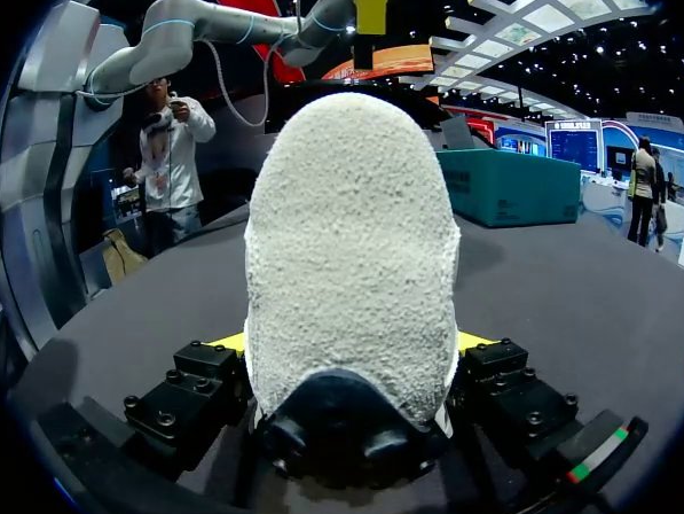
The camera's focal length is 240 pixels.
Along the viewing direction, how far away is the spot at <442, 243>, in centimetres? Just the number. 6.5
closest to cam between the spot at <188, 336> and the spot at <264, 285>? spot at <264, 285>
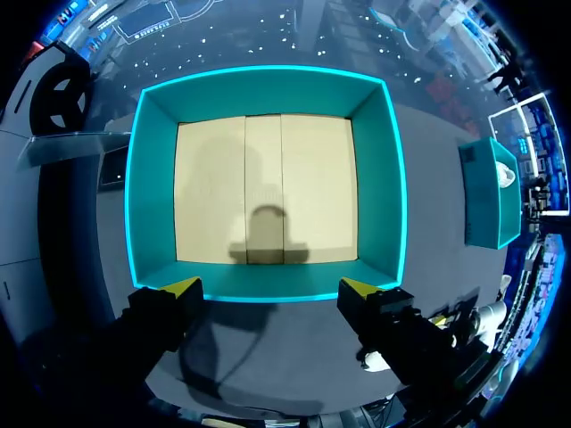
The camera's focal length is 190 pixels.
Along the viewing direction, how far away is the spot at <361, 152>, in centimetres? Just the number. 31.0
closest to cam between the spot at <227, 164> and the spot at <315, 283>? spot at <315, 283>
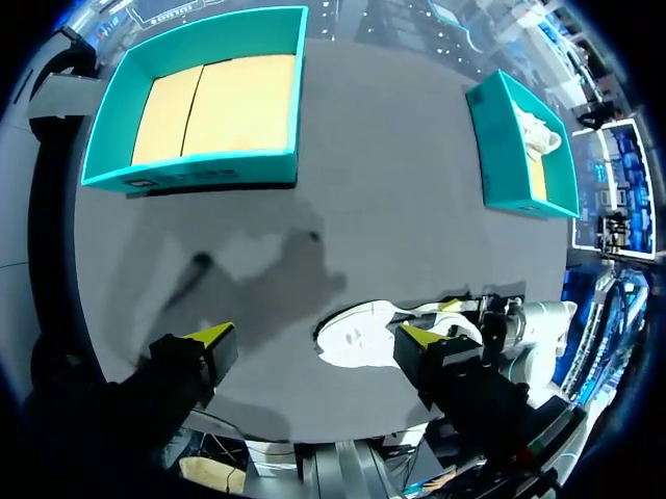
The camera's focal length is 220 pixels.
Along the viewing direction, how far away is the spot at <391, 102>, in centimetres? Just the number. 35.2
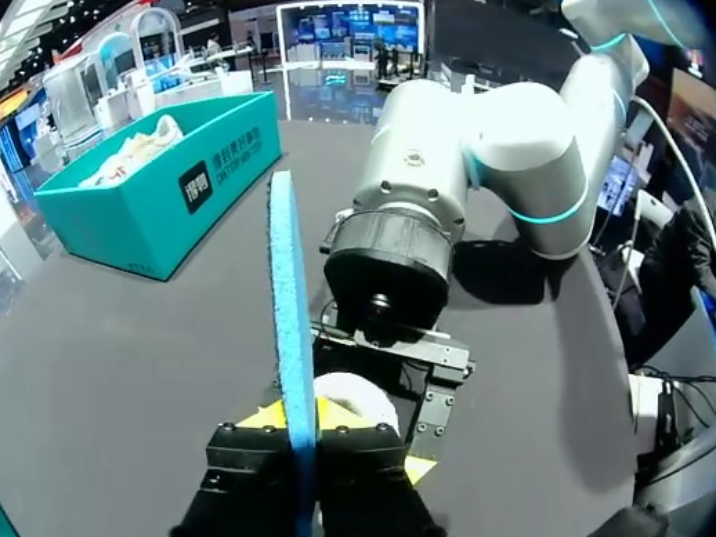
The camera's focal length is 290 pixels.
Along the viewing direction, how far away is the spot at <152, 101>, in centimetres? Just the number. 356.4
